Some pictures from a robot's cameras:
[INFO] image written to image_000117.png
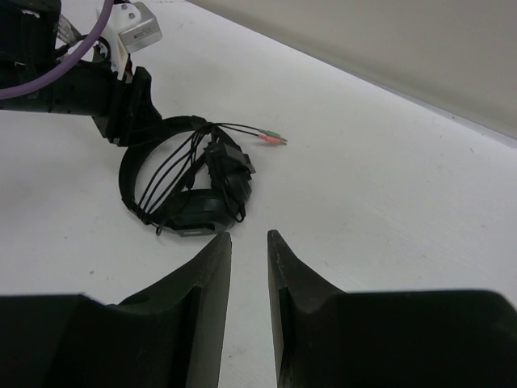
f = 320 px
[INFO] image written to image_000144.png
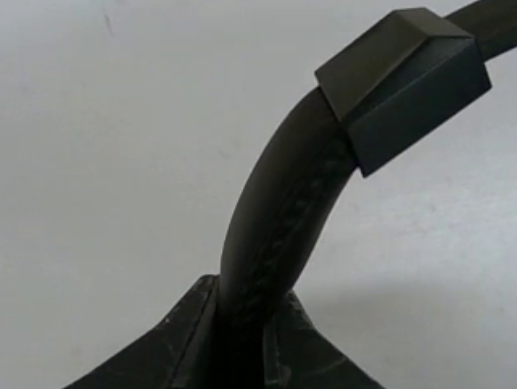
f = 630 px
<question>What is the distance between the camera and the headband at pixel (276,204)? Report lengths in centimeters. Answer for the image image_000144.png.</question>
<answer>10.7 centimetres</answer>
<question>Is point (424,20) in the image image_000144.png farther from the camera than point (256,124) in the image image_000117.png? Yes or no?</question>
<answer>no</answer>
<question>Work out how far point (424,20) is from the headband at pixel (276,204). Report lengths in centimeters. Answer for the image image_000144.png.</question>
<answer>4.0 centimetres</answer>
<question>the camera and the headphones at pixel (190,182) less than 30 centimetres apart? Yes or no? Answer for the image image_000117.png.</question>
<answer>no</answer>
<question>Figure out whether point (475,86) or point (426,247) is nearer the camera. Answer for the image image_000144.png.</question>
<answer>point (475,86)</answer>
